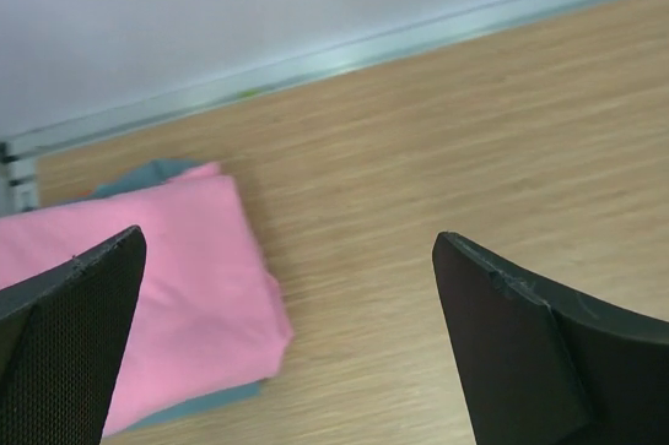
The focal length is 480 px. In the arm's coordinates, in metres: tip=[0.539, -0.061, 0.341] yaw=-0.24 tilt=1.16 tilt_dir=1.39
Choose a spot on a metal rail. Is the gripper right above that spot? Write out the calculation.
Metal rail: pixel (377, 49)
Where the gripper would land: (342, 291)
Offset right in the picture ≈ 0.044 m
Offset up in the picture ≈ 0.252 m
Picture right, in the arm's axes = (cos(yaw), sin(yaw)) = (cos(-0.24), sin(-0.24)) = (0.971, -0.238)
Picture up, in the arm's axes = (-sin(yaw), cos(yaw)) = (0.238, 0.971)
Move = offset right × picture right + offset up × picture up = 0.044 × (0.971, -0.238) + 0.252 × (0.238, 0.971) = (0.103, 0.234) m
New position = tip + move = (0.539, -0.061) + (0.103, 0.234) = (0.642, 0.173) m
Length of the move = √(0.103² + 0.234²) = 0.256 m
Lined up (within 0.02 m)? 0.256 ≥ 0.02, so no
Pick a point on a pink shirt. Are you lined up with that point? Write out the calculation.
Pink shirt: pixel (174, 276)
Where the gripper would land: (342, 291)
Offset right in the picture ≈ -0.135 m
Offset up in the picture ≈ 0.009 m
Picture right, in the arm's axes = (cos(yaw), sin(yaw)) = (cos(-0.24), sin(-0.24)) = (0.971, -0.238)
Picture up, in the arm's axes = (-sin(yaw), cos(yaw)) = (0.238, 0.971)
Move = offset right × picture right + offset up × picture up = -0.135 × (0.971, -0.238) + 0.009 × (0.238, 0.971) = (-0.129, 0.041) m
New position = tip + move = (0.539, -0.061) + (-0.129, 0.041) = (0.410, -0.020) m
Length of the move = √((-0.129)² + 0.041²) = 0.135 m
Lined up (within 0.02 m)? 0.135 ≥ 0.02, so no
